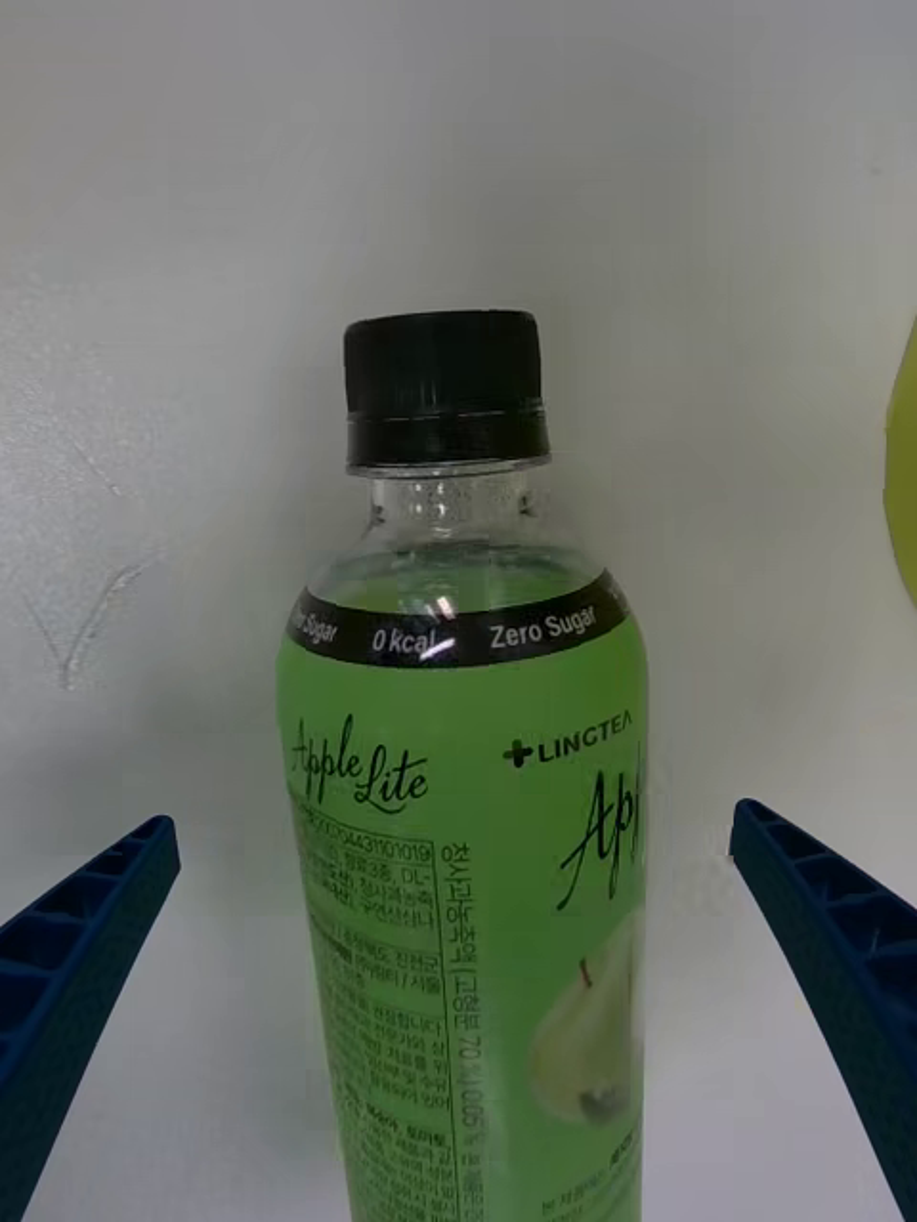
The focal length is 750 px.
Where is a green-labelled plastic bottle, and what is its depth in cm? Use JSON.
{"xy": [470, 841], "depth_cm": 10.5}
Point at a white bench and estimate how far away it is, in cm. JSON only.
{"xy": [174, 289], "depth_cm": 13.1}
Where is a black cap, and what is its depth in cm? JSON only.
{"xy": [442, 388], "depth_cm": 10.6}
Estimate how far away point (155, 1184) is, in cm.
17.9
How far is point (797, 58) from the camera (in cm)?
15.5
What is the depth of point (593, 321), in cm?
15.6
